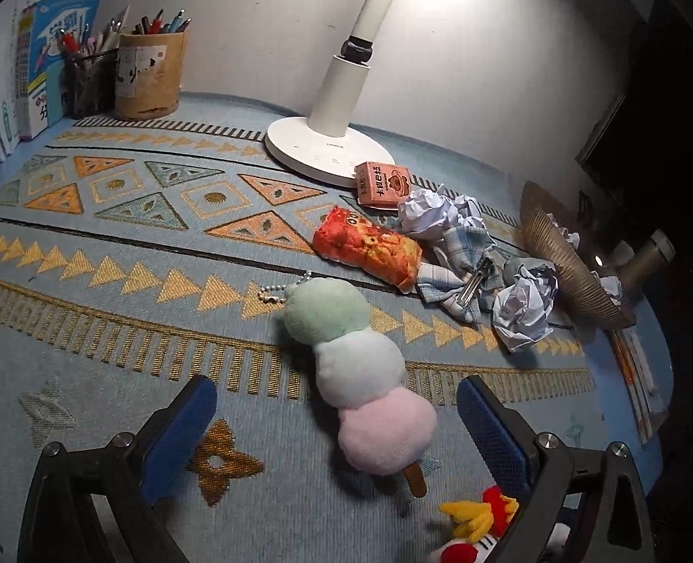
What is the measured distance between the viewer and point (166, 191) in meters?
0.208

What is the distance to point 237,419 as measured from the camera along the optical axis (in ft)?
0.415

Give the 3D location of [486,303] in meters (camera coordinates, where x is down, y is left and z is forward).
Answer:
(0.020, -0.132, 0.257)

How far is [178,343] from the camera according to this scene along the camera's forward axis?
0.139 m

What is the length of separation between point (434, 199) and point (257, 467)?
236 millimetres

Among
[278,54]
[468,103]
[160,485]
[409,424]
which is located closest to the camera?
[160,485]

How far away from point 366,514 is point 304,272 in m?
0.156

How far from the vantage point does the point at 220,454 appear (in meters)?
0.112

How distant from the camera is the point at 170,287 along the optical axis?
0.157m

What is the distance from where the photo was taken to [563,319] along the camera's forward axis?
0.303 metres

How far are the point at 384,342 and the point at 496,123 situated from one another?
1.446ft

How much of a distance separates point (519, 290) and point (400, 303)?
10.3 centimetres

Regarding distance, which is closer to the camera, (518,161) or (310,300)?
(310,300)

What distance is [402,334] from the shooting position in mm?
198

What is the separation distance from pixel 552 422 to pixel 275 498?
0.762 feet

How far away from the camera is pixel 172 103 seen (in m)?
0.290

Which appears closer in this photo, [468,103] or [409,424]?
[409,424]

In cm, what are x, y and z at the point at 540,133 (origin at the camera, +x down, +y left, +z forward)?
(-26.2, -34.3, 38.9)

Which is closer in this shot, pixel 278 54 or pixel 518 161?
pixel 278 54

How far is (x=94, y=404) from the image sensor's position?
0.098 metres

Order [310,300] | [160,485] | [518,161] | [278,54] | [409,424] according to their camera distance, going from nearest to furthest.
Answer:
[160,485]
[409,424]
[310,300]
[278,54]
[518,161]

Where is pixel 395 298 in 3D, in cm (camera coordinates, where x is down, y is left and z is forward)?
(1.3, -3.6, 21.7)

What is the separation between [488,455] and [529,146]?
527mm
